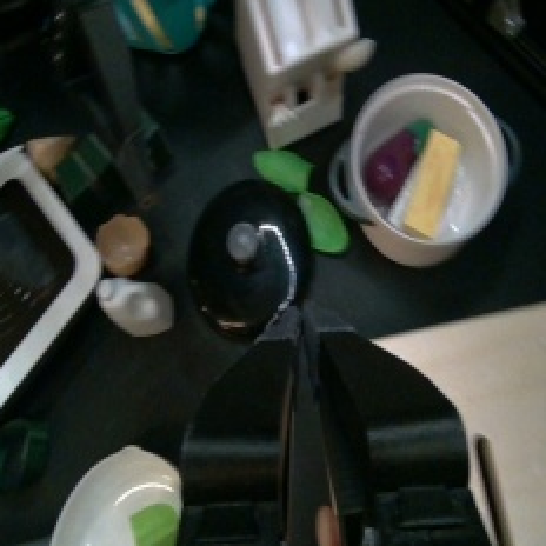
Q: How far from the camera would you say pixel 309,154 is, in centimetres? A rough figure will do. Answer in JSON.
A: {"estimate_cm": 37}
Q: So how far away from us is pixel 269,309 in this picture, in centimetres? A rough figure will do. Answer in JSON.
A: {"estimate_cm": 31}
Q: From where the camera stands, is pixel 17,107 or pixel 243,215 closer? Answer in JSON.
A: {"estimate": "pixel 243,215"}
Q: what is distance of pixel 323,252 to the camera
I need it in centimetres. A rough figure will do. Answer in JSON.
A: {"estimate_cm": 34}
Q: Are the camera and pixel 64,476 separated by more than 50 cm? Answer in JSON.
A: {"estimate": false}
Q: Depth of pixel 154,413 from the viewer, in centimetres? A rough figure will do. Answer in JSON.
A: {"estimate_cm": 31}
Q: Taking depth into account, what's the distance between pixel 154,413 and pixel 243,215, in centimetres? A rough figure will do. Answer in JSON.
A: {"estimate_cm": 15}
